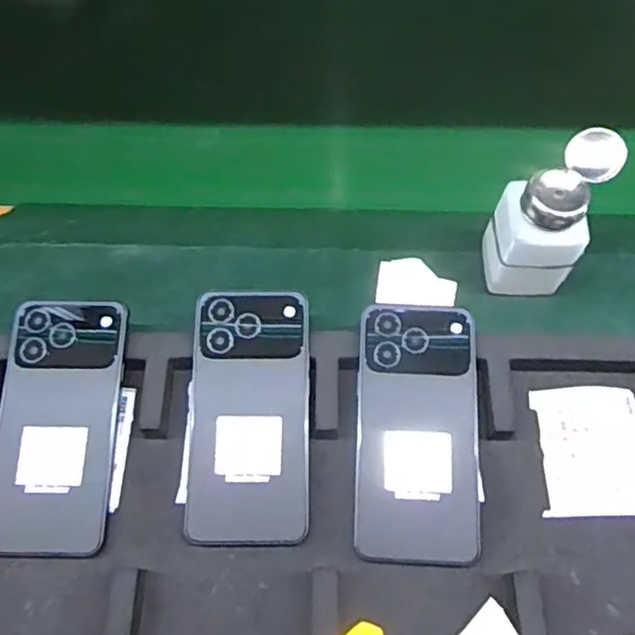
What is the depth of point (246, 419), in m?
0.400
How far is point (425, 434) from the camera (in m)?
0.394
